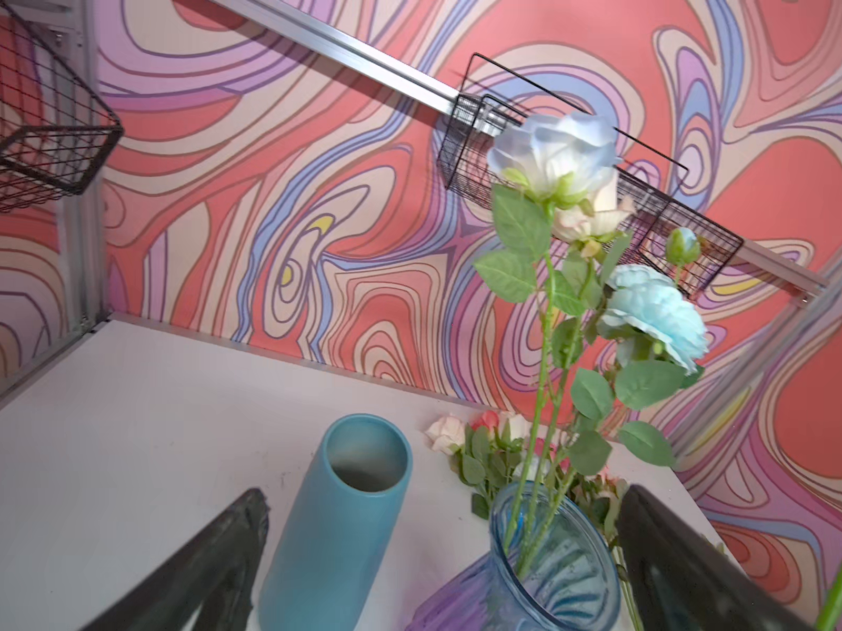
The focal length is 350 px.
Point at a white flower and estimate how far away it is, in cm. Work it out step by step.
Location: (444, 432)
Endpoints: (431, 447), (464, 422)
Span in the image = sqrt((464 - 431)^2 + (447 - 422)^2) = 41 px
Actual span ≈ 6.4 cm
Depth = focal length * actual span / span in the image = 350 * 6.4 / 41 = 54.6 cm
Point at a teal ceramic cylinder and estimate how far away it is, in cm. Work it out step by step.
Location: (339, 524)
Endpoints: (290, 512), (386, 548)
Span in the image = sqrt((386 - 290)^2 + (548 - 512)^2) = 103 px
Actual span ≈ 7.8 cm
Depth = focal length * actual span / span in the image = 350 * 7.8 / 103 = 26.5 cm
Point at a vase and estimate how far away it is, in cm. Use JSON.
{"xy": [568, 597], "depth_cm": 26.5}
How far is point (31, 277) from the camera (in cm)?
46.3
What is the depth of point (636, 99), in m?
0.528
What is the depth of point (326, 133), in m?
0.503
